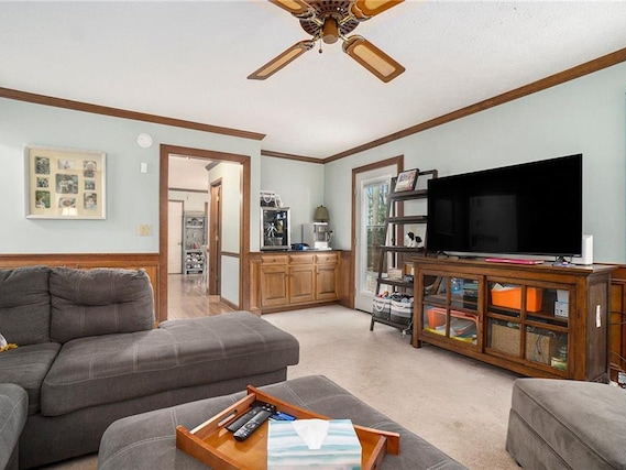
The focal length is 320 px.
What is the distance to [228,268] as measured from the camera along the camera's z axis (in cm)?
511

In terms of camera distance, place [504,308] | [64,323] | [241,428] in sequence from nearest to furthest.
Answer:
[241,428], [64,323], [504,308]

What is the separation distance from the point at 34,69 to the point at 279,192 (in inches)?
132

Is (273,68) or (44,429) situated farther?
(273,68)

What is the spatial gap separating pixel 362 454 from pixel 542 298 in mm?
2238

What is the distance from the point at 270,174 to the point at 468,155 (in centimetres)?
296

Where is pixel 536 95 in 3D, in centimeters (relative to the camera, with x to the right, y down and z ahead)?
(198, -124, 295)

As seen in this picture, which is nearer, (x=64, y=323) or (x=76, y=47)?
(x=64, y=323)

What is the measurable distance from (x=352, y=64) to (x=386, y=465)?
2589 mm

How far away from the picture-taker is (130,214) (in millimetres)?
3578

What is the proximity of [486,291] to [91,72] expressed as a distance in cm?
385

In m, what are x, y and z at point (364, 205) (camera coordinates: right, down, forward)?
(0.79, -0.46, 5.03)

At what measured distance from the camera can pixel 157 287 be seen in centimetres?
368

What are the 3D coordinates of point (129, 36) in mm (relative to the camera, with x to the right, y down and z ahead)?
(-1275, -1372, 2171)

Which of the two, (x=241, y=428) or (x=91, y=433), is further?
(x=91, y=433)

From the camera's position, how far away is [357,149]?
16.4 ft

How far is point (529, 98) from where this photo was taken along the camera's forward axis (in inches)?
118

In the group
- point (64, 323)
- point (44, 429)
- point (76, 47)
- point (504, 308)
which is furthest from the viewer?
point (504, 308)

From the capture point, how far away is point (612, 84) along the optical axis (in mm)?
2518

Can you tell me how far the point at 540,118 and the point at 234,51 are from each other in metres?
2.67

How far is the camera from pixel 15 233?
306cm

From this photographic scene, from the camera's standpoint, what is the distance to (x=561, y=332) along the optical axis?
2.40m

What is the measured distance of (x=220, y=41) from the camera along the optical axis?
2252 millimetres
